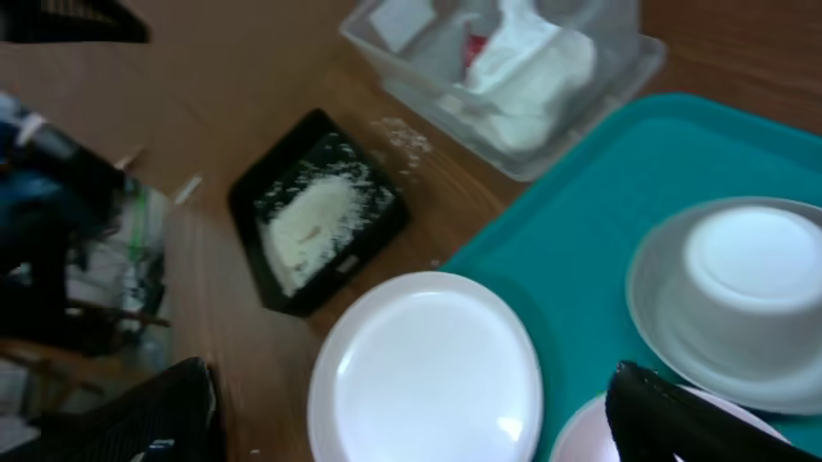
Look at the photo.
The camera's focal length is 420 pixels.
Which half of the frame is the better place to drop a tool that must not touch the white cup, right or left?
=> Left.
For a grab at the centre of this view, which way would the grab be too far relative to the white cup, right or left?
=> Left.
